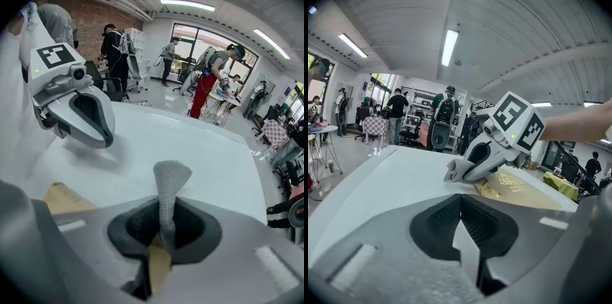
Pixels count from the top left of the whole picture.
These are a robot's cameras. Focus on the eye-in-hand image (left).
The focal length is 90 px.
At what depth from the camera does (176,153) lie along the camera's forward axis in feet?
0.633

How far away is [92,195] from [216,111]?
2.911 m

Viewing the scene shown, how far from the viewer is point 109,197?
14.3 centimetres

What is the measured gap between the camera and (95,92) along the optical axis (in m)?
0.126

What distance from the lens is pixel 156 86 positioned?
9.037 ft

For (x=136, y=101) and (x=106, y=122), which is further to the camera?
(x=136, y=101)

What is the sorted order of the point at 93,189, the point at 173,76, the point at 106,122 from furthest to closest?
the point at 173,76, the point at 93,189, the point at 106,122

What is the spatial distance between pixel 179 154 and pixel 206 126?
0.157m

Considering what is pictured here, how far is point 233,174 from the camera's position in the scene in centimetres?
15.8

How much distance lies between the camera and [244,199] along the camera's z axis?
4.74 inches

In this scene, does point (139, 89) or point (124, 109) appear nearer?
point (124, 109)

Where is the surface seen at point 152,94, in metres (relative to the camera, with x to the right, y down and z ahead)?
(-0.038, -1.714, 2.389)

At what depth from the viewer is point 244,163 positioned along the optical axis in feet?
0.562

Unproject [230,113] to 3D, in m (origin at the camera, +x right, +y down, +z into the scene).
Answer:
(2.578, -1.333, 2.135)

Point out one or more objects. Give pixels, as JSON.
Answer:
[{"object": "cloth", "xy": [170, 184]}, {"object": "book", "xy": [66, 199]}]

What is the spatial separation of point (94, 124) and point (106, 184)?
107 mm

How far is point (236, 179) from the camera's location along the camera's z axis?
150 millimetres

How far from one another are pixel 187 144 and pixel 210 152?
0.064m
